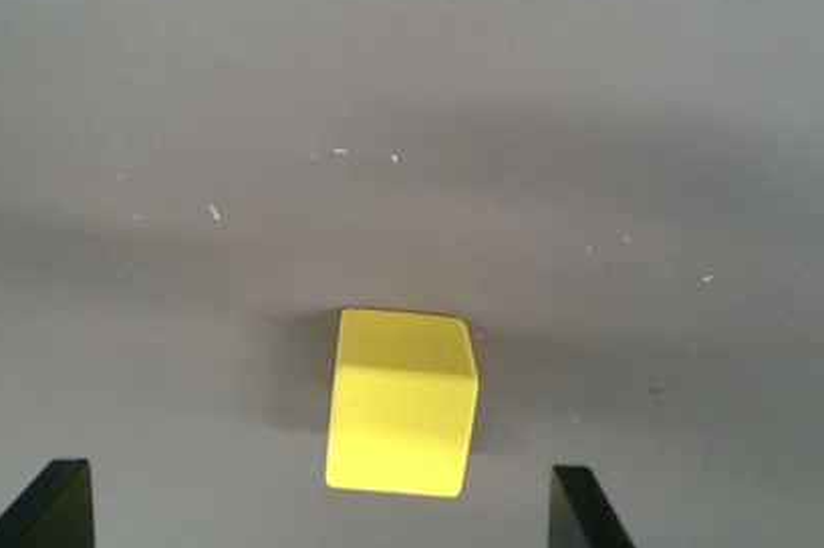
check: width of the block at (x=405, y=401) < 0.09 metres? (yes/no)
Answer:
Yes
